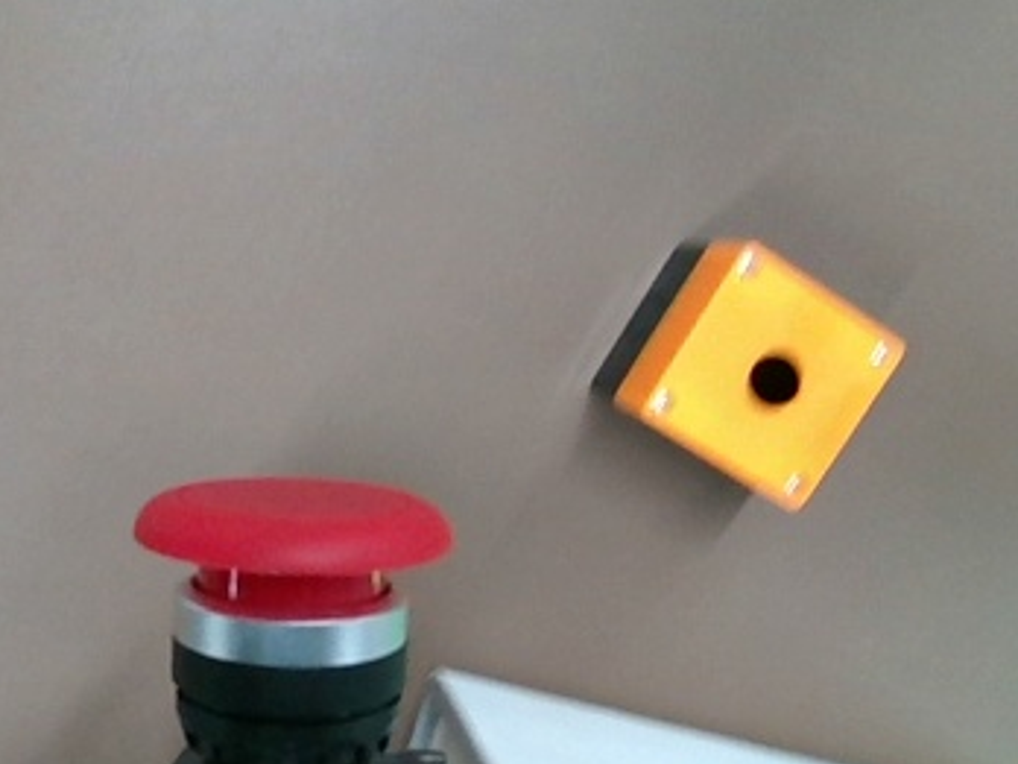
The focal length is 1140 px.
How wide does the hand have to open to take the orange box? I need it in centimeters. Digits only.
9.8
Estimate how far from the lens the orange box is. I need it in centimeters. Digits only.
41.9
